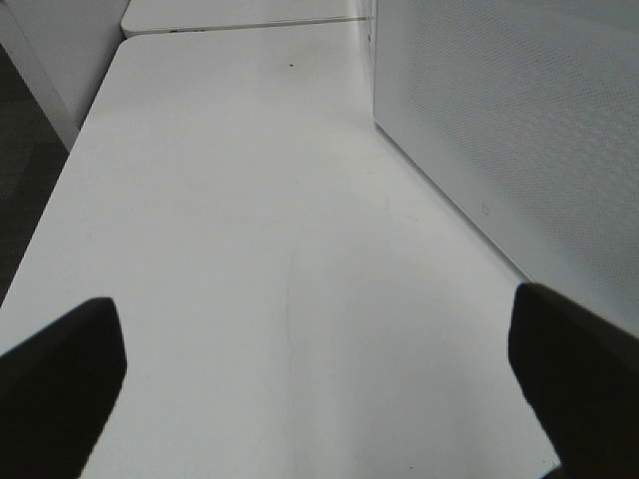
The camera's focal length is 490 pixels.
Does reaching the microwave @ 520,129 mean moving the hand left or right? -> Right.
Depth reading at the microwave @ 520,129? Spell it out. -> Thirty-four centimetres.
